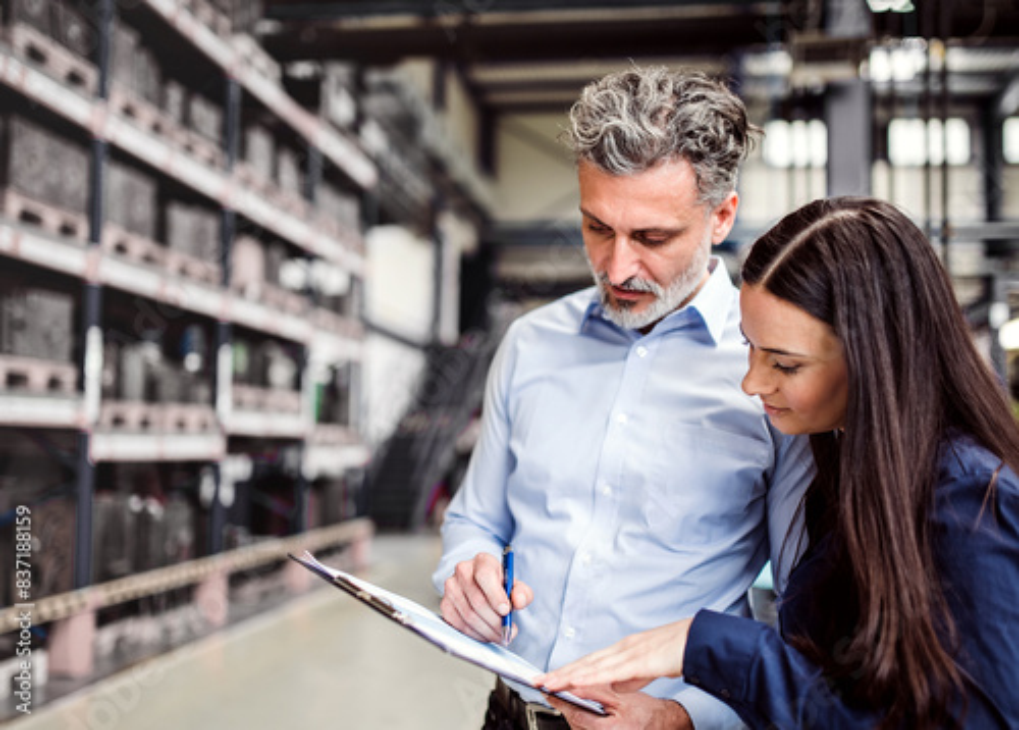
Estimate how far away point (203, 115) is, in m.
5.45
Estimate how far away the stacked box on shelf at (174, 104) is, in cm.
519.1
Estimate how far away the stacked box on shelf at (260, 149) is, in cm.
619.9
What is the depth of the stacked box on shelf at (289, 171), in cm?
677.0
